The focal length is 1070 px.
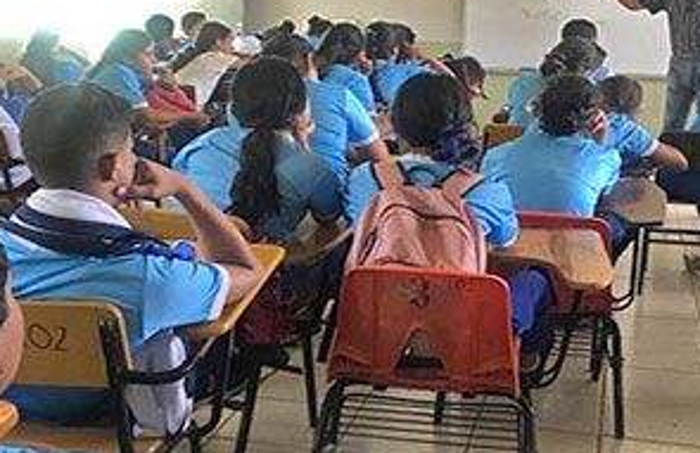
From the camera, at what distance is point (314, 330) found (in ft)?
10.2

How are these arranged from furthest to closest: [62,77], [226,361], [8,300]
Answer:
[62,77] > [226,361] > [8,300]

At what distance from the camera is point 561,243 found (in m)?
2.81

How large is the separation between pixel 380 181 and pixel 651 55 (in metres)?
6.51

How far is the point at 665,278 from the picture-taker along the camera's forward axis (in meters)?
5.14

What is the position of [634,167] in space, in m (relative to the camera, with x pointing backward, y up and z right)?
(-4.30, 0.23, 1.13)

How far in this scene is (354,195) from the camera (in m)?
3.04

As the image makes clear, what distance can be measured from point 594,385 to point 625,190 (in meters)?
0.69

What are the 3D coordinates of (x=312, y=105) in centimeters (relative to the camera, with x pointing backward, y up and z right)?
(-409, 46, -14)

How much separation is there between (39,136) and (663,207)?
225 centimetres

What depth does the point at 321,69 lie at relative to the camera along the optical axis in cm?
555

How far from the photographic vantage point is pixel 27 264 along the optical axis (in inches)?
76.7

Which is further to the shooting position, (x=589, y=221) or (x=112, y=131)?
(x=589, y=221)

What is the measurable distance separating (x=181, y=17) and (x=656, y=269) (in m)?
5.32

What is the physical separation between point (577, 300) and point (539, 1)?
639cm

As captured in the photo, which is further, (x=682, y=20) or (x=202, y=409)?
(x=682, y=20)

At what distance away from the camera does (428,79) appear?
2728 millimetres

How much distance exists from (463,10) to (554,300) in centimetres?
641

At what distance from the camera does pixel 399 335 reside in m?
2.49

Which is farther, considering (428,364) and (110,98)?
(428,364)

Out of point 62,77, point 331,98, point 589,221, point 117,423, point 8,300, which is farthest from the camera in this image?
point 62,77

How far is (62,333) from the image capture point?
182 centimetres

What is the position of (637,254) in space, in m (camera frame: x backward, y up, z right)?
(-4.79, -0.13, 1.27)
